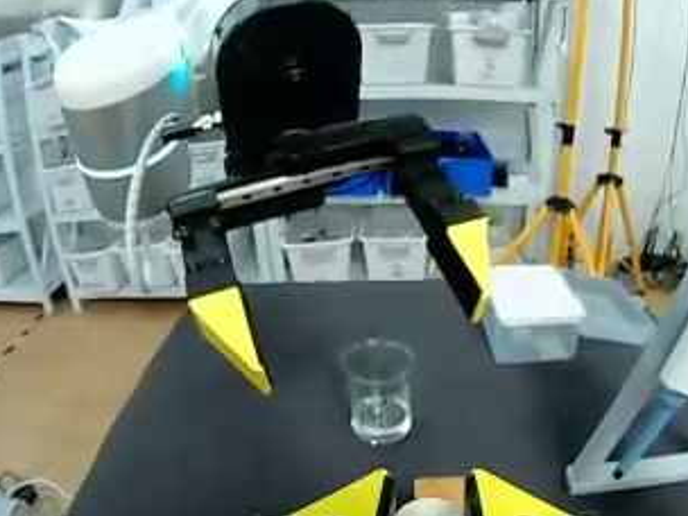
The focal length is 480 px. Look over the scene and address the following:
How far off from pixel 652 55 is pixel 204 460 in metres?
2.51

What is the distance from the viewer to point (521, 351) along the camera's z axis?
20.20 inches

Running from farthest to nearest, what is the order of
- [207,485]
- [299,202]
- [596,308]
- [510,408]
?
[596,308]
[510,408]
[207,485]
[299,202]

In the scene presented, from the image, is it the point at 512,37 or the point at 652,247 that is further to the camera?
the point at 652,247

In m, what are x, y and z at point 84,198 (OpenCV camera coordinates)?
(-1.244, -0.304, 2.029)

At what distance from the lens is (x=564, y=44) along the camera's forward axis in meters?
1.48

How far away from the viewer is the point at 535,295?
21.01 inches

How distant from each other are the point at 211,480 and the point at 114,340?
1.90 m

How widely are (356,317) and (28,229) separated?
2323 mm

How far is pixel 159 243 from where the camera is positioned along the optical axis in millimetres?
2074

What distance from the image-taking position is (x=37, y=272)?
222.3 centimetres

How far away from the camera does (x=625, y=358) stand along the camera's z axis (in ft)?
1.62

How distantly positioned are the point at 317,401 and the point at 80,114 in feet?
1.19

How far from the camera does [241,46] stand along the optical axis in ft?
0.61

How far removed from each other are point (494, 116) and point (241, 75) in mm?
2201

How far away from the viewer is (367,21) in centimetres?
195.1

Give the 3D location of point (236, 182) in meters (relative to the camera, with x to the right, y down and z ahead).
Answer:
(-0.052, -0.036, 0.222)

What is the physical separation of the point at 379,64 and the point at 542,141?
868 millimetres

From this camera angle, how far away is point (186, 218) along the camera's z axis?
0.685 ft

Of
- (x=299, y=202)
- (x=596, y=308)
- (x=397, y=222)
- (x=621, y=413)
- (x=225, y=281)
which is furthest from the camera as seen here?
(x=397, y=222)

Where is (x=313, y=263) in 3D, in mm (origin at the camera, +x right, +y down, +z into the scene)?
(-132, 22, 2051)

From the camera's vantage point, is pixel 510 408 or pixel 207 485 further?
pixel 510 408

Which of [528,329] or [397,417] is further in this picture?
[528,329]
